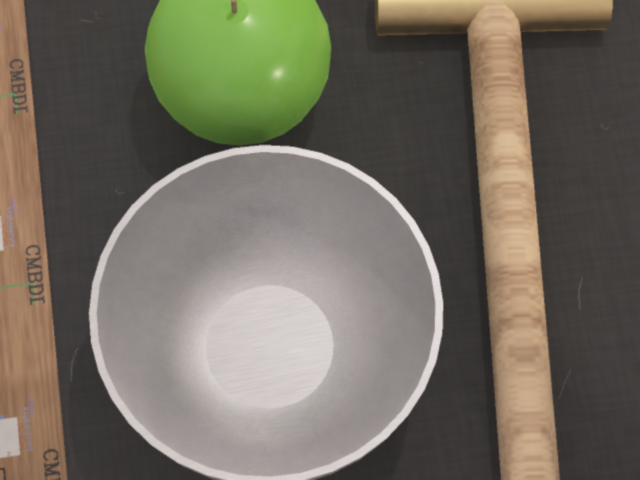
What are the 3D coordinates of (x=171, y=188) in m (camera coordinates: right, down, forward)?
(-0.063, -0.022, 0.623)

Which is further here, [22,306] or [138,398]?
[22,306]

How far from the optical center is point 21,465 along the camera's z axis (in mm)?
1425

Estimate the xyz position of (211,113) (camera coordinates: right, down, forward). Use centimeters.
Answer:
(-4.7, -5.5, 63.7)

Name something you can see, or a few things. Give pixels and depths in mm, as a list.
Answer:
- bowl [266, 314]: 659 mm

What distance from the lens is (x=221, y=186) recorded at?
64.0 cm

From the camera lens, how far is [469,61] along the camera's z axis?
707 mm

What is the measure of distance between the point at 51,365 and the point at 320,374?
2.801 ft

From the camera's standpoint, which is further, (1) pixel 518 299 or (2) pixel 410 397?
(1) pixel 518 299

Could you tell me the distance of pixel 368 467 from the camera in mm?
641

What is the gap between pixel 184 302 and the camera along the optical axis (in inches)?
25.81

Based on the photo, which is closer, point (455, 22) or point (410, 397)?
point (410, 397)

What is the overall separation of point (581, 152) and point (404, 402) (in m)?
0.17

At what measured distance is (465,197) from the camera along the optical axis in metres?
0.68

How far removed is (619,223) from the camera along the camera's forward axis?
68.0 centimetres

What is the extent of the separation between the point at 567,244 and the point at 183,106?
18.7 centimetres

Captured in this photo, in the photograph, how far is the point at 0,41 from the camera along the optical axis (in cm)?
157.8

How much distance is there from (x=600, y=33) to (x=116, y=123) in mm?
237
